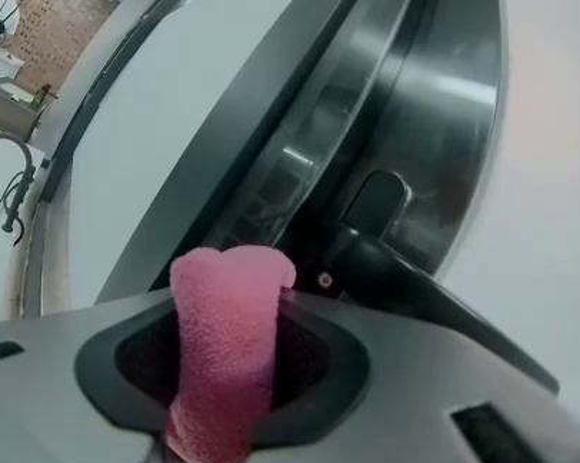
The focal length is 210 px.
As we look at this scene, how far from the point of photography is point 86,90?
1178mm

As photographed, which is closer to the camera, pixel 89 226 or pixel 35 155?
pixel 89 226

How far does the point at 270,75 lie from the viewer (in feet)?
0.420

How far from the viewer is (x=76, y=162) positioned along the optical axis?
773 mm

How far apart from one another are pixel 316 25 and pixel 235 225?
160 millimetres

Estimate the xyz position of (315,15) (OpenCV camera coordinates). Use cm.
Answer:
(3.3, -16.4, 12.1)

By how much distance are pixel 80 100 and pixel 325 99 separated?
8.349 feet

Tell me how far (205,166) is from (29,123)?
1666mm

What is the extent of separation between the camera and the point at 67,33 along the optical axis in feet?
3.460

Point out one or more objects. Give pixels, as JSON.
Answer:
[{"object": "rolled pink cloth", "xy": [225, 380]}, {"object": "black door handle", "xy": [376, 212]}]

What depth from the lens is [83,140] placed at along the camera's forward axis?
83.1 cm

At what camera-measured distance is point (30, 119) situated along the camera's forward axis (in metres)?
0.584

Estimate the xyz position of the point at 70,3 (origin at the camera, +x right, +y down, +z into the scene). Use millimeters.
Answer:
(-2698, -2874, 798)

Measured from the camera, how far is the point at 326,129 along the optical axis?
123mm

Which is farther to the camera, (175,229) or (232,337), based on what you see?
(175,229)

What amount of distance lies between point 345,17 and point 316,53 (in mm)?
49

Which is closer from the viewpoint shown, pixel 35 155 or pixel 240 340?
pixel 240 340

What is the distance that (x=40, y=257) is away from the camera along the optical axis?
691mm
